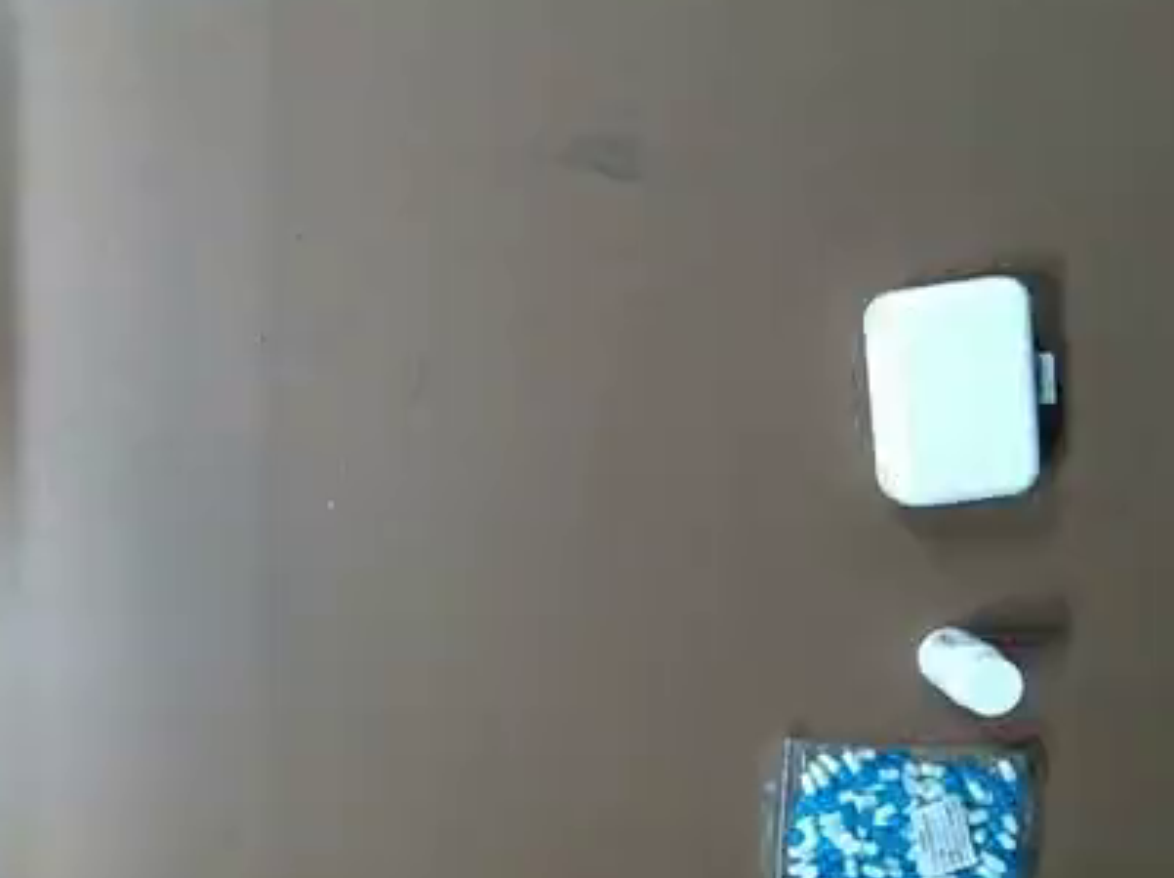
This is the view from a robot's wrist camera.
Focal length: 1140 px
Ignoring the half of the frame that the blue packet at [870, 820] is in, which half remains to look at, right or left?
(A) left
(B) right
A

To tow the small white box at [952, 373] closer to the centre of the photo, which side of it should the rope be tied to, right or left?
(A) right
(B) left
B

